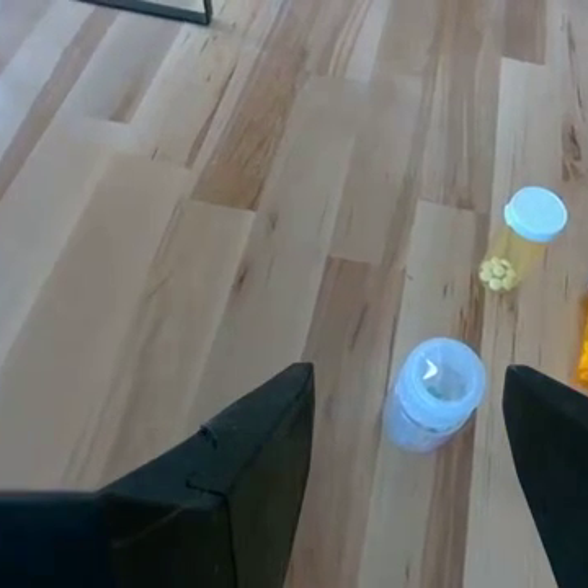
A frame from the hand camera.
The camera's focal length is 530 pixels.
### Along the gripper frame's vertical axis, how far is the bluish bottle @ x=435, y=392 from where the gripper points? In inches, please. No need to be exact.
Down 2 inches

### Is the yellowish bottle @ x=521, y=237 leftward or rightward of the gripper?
Right

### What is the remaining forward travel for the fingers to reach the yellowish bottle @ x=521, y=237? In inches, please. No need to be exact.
6 inches

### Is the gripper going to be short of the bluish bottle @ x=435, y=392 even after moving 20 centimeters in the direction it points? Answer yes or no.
No

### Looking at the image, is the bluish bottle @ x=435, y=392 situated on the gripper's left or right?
Right

